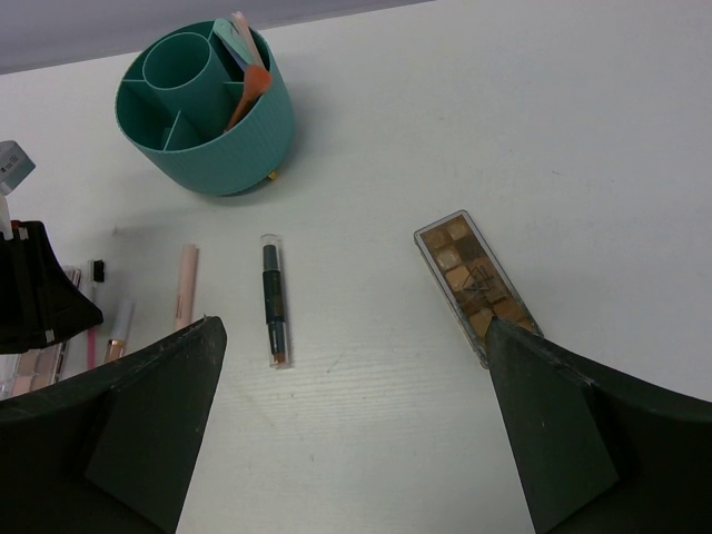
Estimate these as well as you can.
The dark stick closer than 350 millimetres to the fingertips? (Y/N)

Y

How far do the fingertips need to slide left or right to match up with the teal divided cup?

128 millimetres to the left

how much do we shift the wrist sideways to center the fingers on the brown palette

99 millimetres to the right

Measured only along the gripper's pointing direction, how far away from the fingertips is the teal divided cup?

About 266 millimetres

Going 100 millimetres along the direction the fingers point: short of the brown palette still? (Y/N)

Y

